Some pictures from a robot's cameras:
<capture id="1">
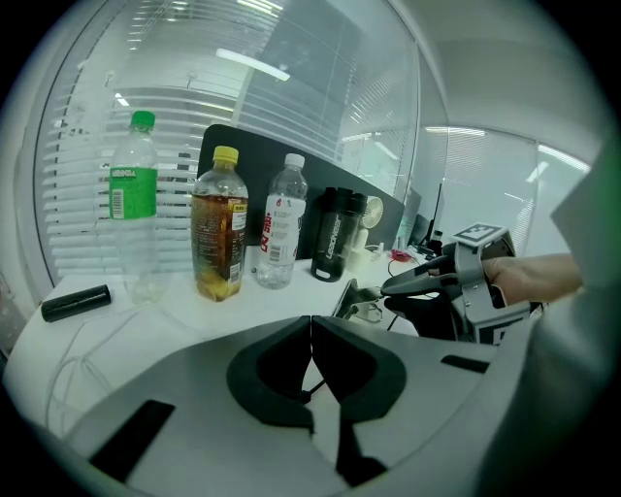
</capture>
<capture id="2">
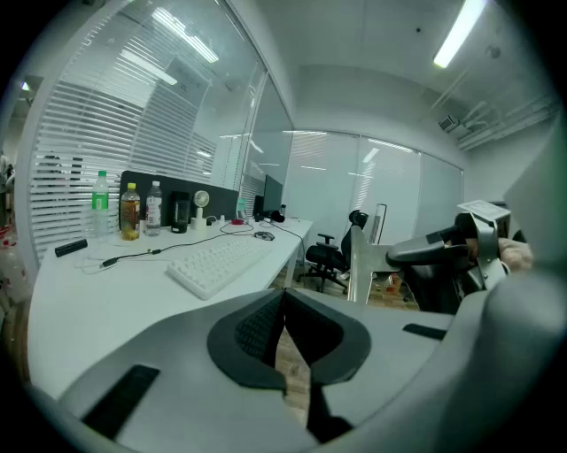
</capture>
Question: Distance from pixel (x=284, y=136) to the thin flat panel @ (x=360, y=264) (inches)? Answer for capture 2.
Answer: Approximately 87.8 inches.

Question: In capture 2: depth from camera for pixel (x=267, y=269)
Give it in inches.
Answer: The camera is 15.3 inches from pixel (x=267, y=269).

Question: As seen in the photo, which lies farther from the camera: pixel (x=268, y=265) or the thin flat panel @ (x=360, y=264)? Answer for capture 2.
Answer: Pixel (x=268, y=265), by depth.

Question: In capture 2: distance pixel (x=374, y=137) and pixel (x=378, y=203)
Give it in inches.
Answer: Roughly 46.6 inches.

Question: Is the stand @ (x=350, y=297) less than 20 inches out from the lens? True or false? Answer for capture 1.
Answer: true

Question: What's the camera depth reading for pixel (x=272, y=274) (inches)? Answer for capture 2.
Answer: I'd estimate 14.3 inches.

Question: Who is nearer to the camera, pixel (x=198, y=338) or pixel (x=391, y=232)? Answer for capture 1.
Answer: Going with pixel (x=198, y=338).

